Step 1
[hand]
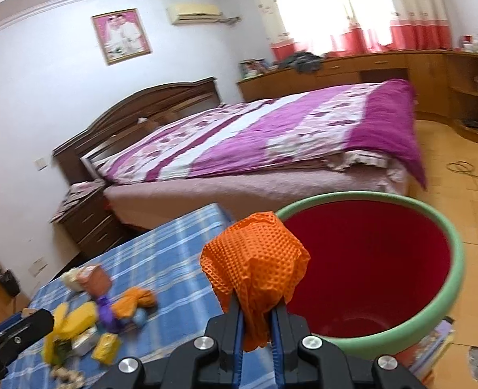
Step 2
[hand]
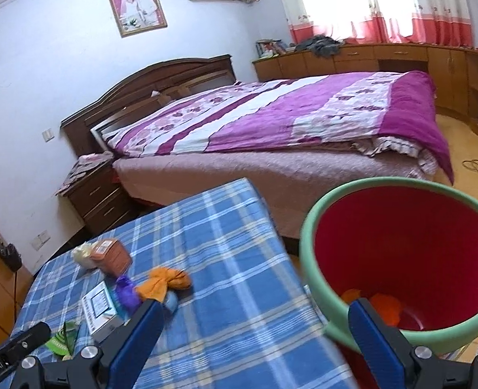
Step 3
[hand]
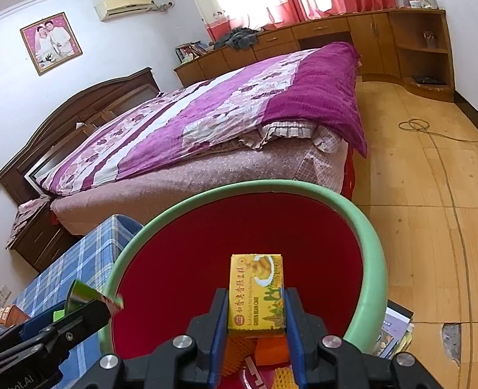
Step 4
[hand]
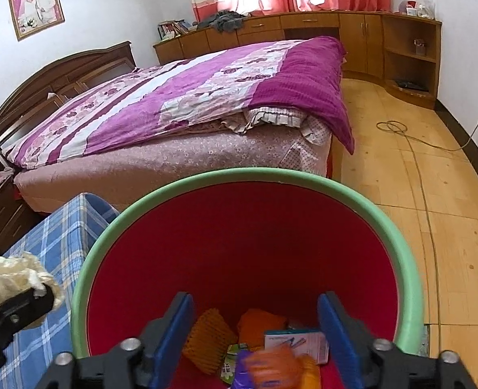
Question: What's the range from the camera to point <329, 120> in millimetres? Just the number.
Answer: 480

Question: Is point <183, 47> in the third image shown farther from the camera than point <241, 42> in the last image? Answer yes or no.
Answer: yes

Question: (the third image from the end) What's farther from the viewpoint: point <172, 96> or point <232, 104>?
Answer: point <172, 96>

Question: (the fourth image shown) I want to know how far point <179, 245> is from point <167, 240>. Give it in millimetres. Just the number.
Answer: 15

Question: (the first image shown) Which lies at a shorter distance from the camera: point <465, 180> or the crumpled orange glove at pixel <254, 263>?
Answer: crumpled orange glove at pixel <254, 263>

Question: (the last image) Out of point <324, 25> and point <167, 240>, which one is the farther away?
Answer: point <324, 25>

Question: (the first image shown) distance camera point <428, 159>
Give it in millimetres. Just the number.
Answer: 1397

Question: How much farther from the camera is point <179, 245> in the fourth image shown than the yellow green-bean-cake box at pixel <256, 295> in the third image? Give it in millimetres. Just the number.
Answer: 140

